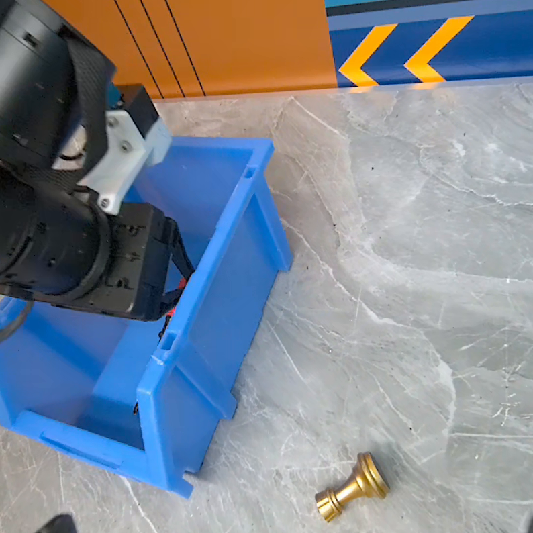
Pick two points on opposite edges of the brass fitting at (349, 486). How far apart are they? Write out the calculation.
True size ≈ 4.8 cm
Opposite edges: (315, 504), (380, 471)
Size in pixels = sqrt((380 - 315)^2 + (504 - 471)^2) = 73 px
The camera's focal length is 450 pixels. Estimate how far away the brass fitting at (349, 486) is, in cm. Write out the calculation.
Distance = focal length * true size / size in pixels = 450 * 4.8 / 73 = 29.6 cm
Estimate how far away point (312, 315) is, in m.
0.40
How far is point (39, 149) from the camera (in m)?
0.20
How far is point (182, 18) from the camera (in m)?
0.59
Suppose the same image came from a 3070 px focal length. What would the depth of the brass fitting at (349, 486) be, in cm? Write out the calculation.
Distance = focal length * true size / size in pixels = 3070 * 4.8 / 73 = 201.9 cm
